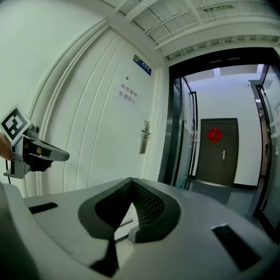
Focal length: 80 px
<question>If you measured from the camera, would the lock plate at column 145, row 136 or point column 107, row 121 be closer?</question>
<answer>Point column 107, row 121.</answer>
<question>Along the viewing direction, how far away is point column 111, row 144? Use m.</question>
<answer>Around 0.593 m.</answer>
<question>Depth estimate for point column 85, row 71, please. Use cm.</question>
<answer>Around 39.7 cm.</answer>
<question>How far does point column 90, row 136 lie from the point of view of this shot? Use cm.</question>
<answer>Around 47.4 cm.</answer>
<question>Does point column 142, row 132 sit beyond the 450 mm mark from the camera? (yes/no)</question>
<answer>Yes.</answer>
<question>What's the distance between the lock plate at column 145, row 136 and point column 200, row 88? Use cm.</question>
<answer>Around 408.8 cm.</answer>
